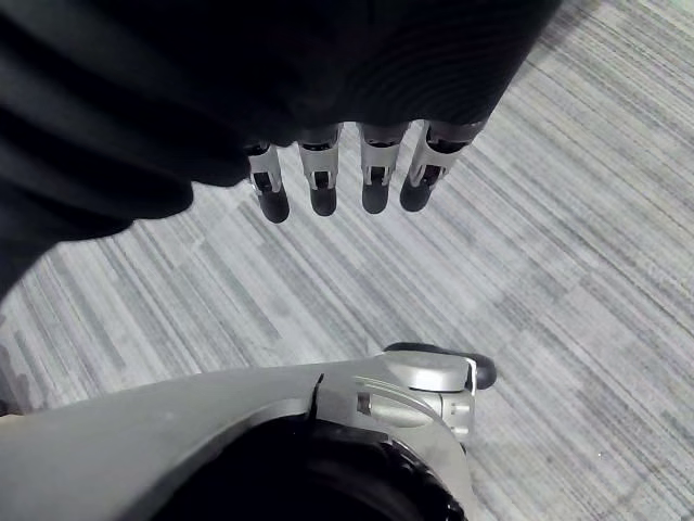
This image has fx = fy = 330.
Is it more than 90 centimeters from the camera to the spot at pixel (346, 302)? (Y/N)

N.

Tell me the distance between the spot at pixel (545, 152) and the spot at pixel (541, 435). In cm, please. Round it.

Close to 47 centimeters.

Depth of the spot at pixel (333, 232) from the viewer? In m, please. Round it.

It's 0.67 meters away.

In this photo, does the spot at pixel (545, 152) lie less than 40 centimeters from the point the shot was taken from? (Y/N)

N.

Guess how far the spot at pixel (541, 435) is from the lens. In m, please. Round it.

Depth: 0.52 meters.

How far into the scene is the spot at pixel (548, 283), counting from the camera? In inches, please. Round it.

About 21 inches from the camera.

